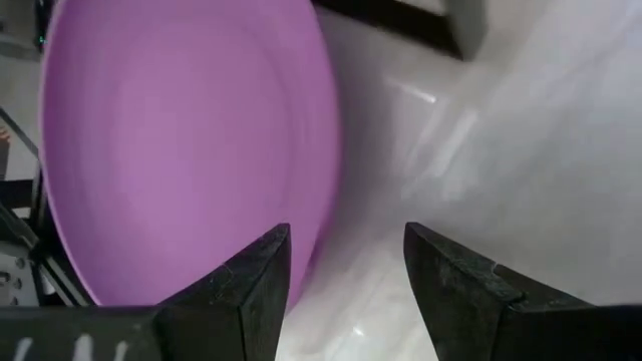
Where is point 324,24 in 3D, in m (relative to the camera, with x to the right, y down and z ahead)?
(0.000, -0.064, 0.130)

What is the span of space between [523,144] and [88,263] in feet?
0.749

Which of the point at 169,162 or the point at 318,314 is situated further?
the point at 169,162

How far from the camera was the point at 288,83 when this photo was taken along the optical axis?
0.133m

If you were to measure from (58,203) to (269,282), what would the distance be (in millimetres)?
191

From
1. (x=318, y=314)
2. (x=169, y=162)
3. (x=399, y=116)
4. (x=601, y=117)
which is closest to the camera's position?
(x=601, y=117)

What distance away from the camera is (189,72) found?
0.543 ft

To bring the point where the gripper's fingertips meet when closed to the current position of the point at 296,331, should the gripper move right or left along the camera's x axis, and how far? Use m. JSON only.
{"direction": "left", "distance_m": 0.023}

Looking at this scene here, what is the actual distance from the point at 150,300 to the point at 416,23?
0.188 meters

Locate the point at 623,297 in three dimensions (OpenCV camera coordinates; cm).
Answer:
(8.5, 3.2, 9.1)

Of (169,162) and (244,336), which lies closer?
(244,336)

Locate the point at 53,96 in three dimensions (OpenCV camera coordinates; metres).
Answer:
(-0.160, -0.052, 0.191)

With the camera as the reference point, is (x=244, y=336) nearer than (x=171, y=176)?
Yes

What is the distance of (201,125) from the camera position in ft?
0.541

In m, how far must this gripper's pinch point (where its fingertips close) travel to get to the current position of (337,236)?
0.025

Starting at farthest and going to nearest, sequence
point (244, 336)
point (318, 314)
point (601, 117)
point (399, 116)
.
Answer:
point (318, 314), point (399, 116), point (601, 117), point (244, 336)

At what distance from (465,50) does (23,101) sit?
34.1 cm

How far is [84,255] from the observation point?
0.192 m

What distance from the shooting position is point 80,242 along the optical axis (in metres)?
0.194

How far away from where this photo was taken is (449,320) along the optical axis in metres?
0.078

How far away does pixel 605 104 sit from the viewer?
3.52 inches

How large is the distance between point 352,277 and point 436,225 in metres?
0.041

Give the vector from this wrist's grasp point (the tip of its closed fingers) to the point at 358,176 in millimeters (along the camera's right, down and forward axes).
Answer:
(4, -22, 18)

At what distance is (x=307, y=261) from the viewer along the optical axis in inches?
4.80

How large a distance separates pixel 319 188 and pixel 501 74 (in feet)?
0.229

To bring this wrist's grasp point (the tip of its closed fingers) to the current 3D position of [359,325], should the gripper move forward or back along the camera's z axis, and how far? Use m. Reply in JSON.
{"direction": "forward", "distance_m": 0.023}

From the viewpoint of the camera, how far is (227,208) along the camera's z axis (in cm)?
16.0
